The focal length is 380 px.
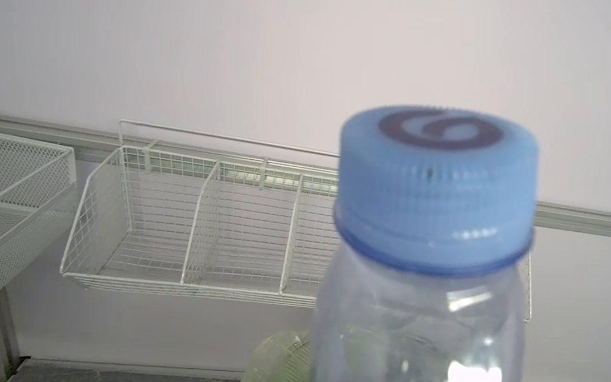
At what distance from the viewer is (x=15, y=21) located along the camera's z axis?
54.9cm

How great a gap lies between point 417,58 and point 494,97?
0.416 ft

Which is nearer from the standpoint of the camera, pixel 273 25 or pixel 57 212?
pixel 273 25

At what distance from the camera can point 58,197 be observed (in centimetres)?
55.9

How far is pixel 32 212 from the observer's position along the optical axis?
52.1cm

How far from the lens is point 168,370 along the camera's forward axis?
75.5 centimetres

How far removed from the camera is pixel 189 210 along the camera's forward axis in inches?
25.09

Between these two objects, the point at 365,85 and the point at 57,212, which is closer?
the point at 365,85

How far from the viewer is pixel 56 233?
57.1cm

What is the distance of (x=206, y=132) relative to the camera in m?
0.577

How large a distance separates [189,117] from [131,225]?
0.627 ft

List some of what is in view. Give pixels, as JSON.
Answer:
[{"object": "blue cap", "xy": [436, 179]}]

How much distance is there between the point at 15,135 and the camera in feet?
1.894

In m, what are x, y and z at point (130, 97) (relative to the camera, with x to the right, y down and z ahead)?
(-0.217, -0.115, 0.569)

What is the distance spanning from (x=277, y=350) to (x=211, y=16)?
378 mm

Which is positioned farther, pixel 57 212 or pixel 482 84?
pixel 57 212

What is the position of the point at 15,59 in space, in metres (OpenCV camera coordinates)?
(-0.341, -0.152, 0.567)

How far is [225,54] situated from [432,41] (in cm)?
27.0
